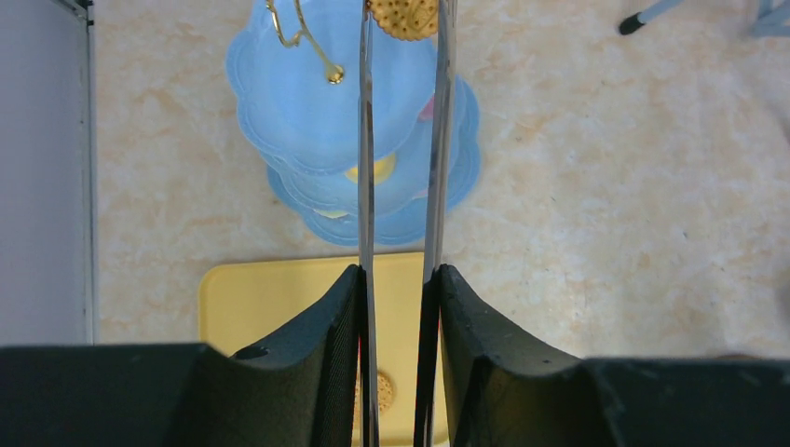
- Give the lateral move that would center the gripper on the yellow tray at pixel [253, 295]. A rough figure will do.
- 18 cm to the left
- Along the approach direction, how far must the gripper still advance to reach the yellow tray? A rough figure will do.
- 17 cm
